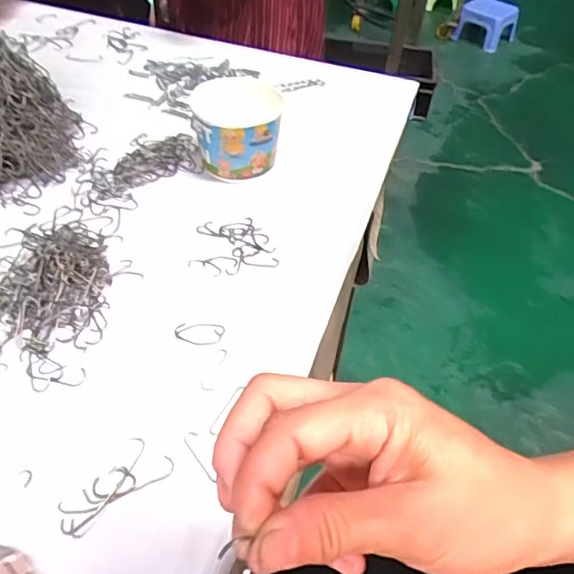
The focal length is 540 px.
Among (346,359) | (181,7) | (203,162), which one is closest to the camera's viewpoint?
(203,162)

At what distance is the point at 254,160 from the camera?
0.550 meters

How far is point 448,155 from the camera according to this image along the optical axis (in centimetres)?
199.8

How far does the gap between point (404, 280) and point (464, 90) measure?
1.216m

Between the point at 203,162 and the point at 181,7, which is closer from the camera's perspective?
the point at 203,162

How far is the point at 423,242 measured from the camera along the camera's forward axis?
5.460 ft

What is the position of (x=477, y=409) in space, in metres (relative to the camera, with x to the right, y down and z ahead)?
(0.445, 0.285, 1.262)

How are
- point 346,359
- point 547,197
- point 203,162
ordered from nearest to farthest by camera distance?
1. point 203,162
2. point 346,359
3. point 547,197

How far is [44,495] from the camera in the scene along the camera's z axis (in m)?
0.344

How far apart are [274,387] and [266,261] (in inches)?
11.51

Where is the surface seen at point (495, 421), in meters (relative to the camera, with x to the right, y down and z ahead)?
(0.476, 0.307, 1.235)

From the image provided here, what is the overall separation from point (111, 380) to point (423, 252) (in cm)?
135.5

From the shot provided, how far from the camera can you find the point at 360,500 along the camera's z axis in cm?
18.2

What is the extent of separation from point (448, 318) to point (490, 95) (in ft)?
4.501

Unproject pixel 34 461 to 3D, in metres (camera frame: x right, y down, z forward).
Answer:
(-0.167, 0.116, 0.358)

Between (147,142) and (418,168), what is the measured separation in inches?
58.27

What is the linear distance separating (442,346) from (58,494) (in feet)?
3.882

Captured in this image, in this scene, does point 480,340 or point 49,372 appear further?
point 480,340

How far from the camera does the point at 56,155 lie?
1.818 ft

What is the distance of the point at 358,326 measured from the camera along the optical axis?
140.2cm

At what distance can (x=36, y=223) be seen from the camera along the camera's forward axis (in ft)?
1.679

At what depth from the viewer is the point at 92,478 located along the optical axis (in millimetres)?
350

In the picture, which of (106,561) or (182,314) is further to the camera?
(182,314)
